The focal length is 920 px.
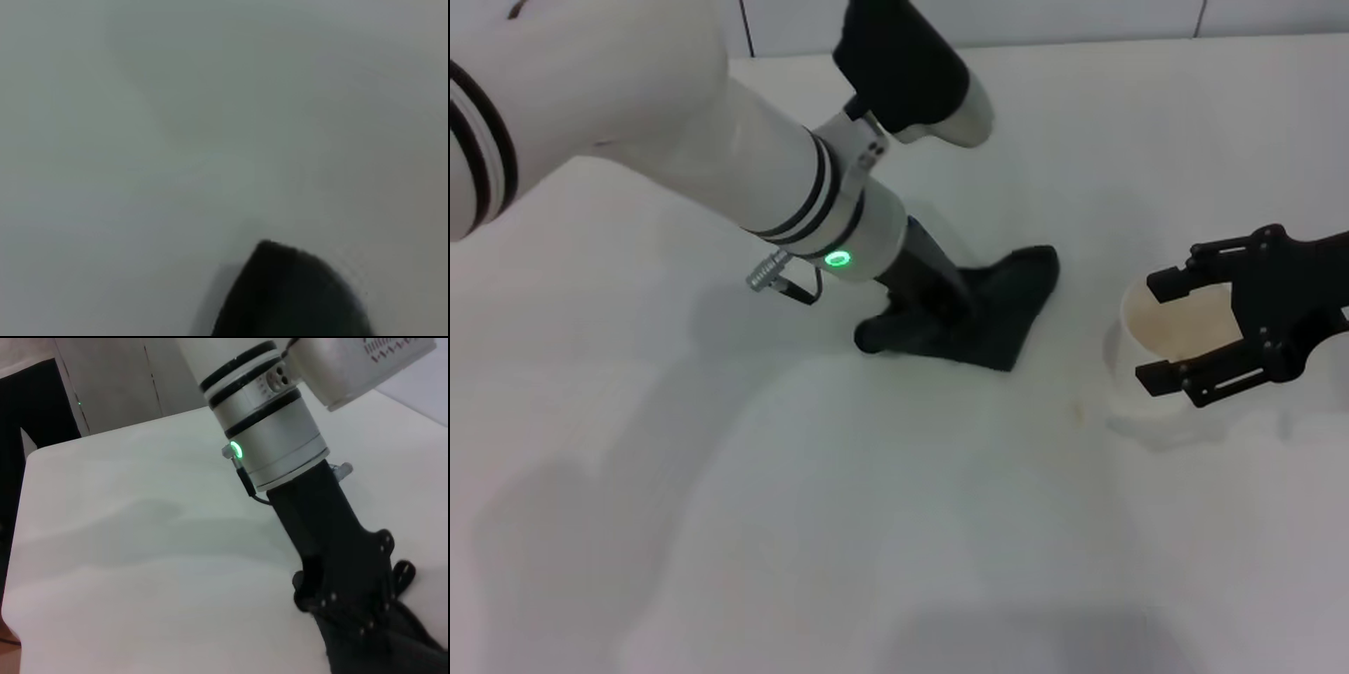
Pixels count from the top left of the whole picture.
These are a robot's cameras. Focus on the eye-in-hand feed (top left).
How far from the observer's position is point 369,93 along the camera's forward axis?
0.275m

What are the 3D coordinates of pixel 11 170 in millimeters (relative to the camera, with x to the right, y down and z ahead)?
(-58, 1, 250)

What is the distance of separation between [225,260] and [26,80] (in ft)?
0.262

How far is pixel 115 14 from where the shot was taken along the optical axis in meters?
0.282

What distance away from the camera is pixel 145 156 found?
256mm

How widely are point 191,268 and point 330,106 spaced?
0.066 metres

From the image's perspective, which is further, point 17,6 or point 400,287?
point 17,6

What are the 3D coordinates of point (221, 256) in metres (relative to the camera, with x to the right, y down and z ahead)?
(-0.001, 0.023, 0.243)

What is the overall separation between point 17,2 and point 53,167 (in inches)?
2.44

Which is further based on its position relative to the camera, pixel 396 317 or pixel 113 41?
pixel 113 41

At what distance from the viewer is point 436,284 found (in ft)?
0.803

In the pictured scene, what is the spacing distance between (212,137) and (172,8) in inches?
1.92

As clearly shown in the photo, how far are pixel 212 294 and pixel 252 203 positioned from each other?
0.029m

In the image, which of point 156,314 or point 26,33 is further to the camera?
point 26,33

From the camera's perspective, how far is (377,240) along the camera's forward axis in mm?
250

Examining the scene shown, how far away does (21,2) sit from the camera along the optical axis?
281 mm

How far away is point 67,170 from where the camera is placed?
0.251 m

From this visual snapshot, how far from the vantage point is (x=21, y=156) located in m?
0.252

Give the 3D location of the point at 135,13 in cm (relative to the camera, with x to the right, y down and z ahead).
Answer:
(-2.7, -4.8, 28.3)

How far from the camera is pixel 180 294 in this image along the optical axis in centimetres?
23.6

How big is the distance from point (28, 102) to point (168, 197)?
0.051 meters
